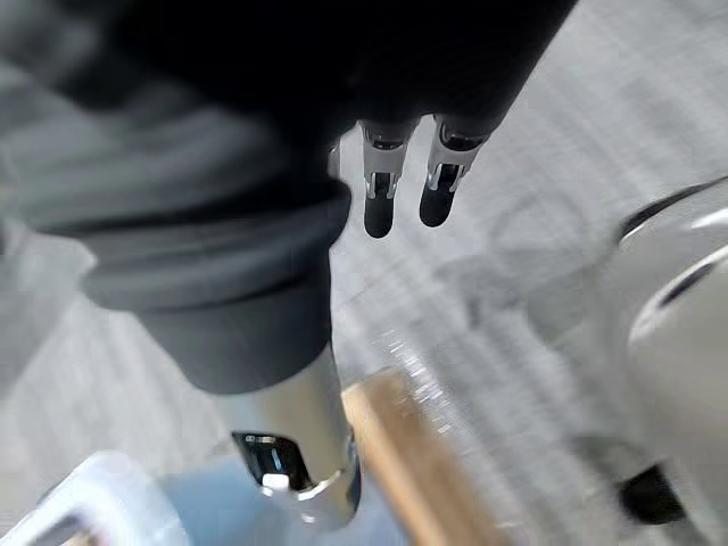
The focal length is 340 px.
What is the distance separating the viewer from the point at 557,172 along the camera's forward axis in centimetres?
48.1

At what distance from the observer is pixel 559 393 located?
474mm

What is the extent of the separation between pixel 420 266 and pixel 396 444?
0.27m

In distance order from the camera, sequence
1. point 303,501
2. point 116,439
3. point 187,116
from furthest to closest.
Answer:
1. point 116,439
2. point 303,501
3. point 187,116

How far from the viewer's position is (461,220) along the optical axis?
0.54m

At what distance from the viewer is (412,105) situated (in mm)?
64

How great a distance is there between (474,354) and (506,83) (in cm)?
49.8

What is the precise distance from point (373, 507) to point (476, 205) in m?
0.44

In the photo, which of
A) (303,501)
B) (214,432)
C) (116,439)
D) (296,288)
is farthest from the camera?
(116,439)

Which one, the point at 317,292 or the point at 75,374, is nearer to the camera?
the point at 317,292

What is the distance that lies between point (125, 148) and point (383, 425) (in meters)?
0.49

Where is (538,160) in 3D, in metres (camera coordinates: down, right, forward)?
(-0.180, 0.267, 0.493)

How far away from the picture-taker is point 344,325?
2.043ft

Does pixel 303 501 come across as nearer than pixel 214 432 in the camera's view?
Yes

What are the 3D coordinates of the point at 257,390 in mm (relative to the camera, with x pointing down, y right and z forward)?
(24, -22, 80)

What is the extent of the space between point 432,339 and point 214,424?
1.799ft

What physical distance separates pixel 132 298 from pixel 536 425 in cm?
55.3

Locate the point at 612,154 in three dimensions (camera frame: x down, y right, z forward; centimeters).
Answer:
(-17.5, 34.6, 45.4)

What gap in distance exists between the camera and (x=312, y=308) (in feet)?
0.25

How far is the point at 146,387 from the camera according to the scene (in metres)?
0.90

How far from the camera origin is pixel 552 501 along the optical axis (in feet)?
1.55

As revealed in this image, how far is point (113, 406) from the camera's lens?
966 millimetres

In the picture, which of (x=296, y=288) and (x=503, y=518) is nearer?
(x=296, y=288)
